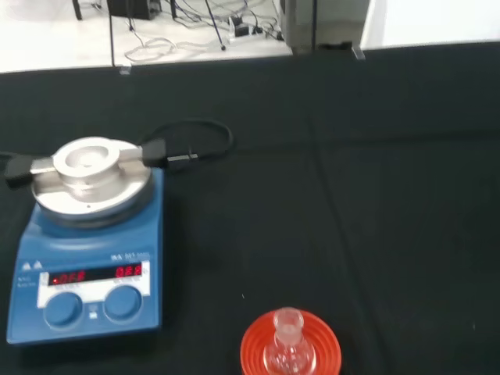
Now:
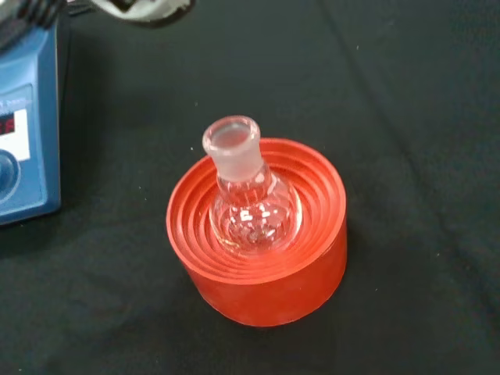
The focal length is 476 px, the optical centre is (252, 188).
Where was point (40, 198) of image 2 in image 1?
[153, 322]
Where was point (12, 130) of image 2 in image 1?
[140, 274]
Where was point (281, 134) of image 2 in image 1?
[301, 296]
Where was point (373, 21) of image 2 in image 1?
[363, 222]
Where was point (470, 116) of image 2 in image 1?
[415, 306]
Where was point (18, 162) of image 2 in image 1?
[142, 296]
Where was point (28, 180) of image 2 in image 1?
[148, 309]
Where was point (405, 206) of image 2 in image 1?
[371, 360]
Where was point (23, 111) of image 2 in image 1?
[147, 261]
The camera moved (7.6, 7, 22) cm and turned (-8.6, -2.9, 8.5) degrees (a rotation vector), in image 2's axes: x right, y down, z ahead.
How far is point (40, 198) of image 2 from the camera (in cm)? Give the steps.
In image 1: (153, 322)
Lens distortion: small
Corrected for the turn = (153, 322) rotated by (8.6, 2.9, -8.5) degrees = (195, 258)
Shift in x = 195 - 40 = 155 px
Pixels from centre = 195 - 252 = -57 px
Depth = (focal length * move right - pixels from centre * move ahead) / shift = (476 * 7.6 - (-57) * 22) / 155 = (3617.6 - (-1254)) / 155 = 4871.6 / 155 = 31.4 cm
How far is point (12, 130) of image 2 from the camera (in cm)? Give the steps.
In image 1: (140, 274)
Lens distortion: small
Corrected for the turn = (140, 274) rotated by (8.6, 2.9, -8.5) degrees = (175, 215)
Shift in x = 175 - 12 = 163 px
Pixels from centre = 175 - 252 = -77 px
Depth = (focal length * move right - pixels from centre * move ahead) / shift = (476 * 7.6 - (-77) * 22) / 163 = (3617.6 - (-1694)) / 163 = 5311.6 / 163 = 32.6 cm
